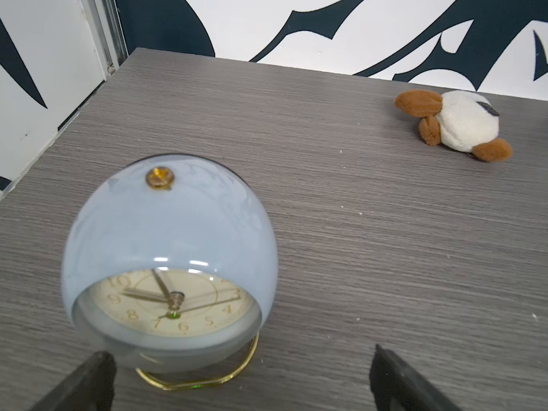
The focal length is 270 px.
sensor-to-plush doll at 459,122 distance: 0.26 m
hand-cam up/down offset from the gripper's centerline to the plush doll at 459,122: up by 0.04 m
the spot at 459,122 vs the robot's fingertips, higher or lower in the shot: higher
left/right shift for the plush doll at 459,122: right by 0.21 m
